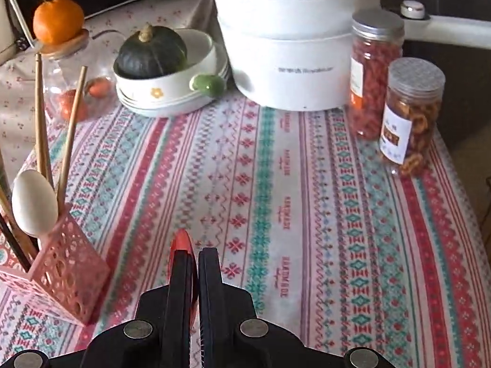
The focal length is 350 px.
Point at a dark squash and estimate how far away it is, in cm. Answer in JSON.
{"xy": [154, 51], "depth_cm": 45.6}
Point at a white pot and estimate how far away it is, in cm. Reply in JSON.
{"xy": [285, 13], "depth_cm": 34.0}
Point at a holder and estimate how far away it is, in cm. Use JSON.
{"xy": [65, 280], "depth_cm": 26.7}
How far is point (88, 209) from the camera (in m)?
0.401
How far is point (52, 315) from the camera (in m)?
0.300
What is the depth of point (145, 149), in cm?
46.0
